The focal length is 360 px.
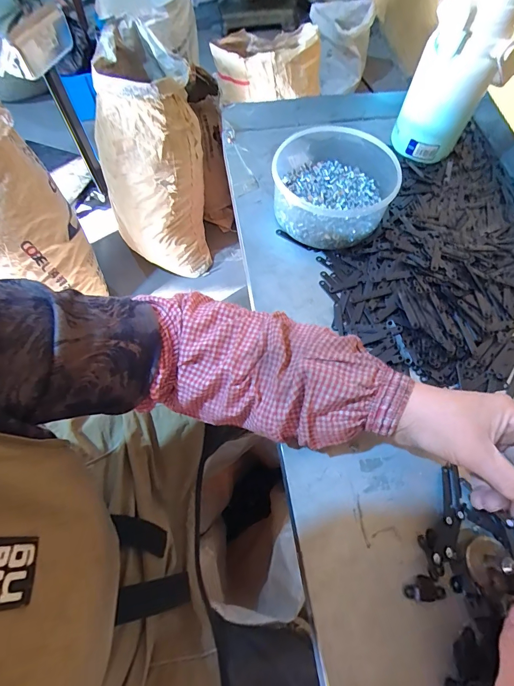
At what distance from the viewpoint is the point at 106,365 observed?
0.912 ft

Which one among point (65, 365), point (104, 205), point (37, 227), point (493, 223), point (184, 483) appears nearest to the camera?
point (65, 365)

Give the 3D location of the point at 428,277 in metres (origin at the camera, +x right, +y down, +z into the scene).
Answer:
(0.193, -0.073, 0.407)

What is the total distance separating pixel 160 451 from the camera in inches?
20.57

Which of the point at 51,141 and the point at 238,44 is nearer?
the point at 238,44

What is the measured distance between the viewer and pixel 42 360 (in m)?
0.243

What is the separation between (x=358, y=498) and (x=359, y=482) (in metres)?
0.014

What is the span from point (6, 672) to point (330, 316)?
1.228 feet

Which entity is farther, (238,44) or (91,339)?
(238,44)

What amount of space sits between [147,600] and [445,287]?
467mm

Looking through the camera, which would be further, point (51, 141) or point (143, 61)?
point (51, 141)

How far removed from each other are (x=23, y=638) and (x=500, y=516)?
376 mm

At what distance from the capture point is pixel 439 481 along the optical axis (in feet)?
1.114

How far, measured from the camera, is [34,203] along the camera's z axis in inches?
38.25

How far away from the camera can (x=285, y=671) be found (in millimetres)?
441

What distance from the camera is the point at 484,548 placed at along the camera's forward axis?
307 millimetres

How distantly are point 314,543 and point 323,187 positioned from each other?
41.3 cm

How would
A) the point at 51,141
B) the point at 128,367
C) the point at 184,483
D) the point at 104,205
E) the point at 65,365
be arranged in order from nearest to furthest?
1. the point at 65,365
2. the point at 128,367
3. the point at 184,483
4. the point at 104,205
5. the point at 51,141

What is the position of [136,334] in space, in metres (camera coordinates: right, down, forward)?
(-0.099, -0.007, 0.296)

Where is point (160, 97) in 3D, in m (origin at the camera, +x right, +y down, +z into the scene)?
(-0.243, -0.618, 0.910)

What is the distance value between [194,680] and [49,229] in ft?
3.553

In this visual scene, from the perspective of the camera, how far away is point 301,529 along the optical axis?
1.058ft

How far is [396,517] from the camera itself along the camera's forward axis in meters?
0.327
